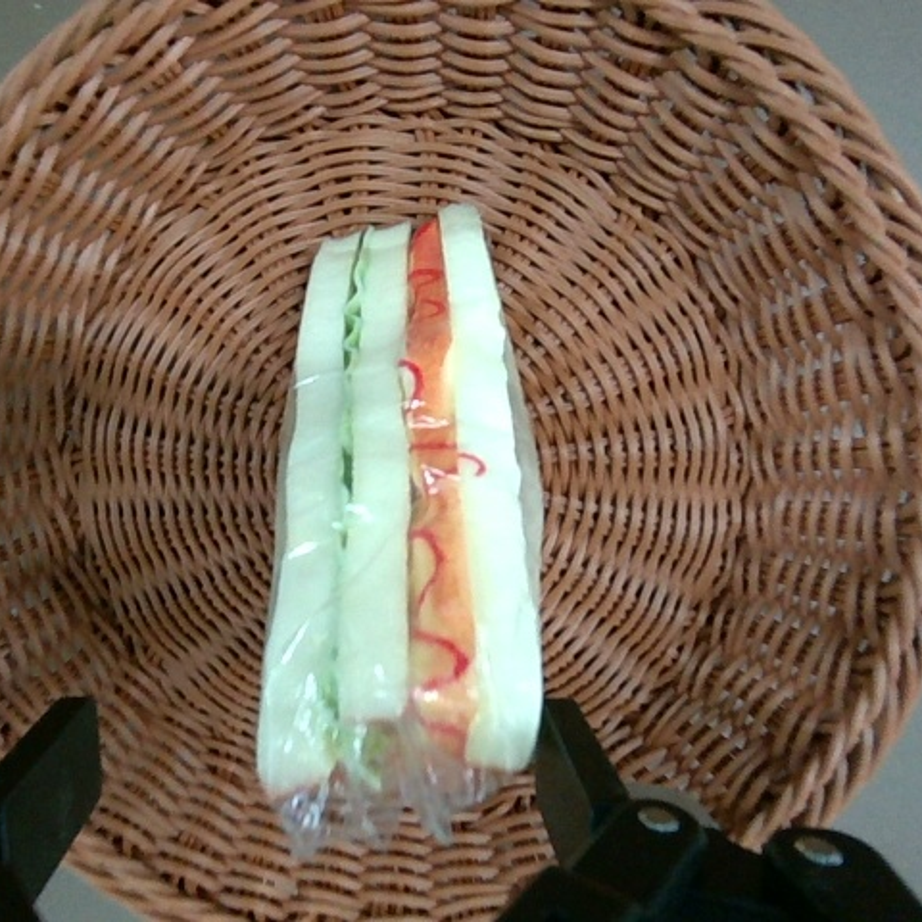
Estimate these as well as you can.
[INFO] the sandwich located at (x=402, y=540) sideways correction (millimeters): right 16
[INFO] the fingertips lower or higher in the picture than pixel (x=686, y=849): higher
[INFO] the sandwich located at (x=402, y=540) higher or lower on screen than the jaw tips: higher
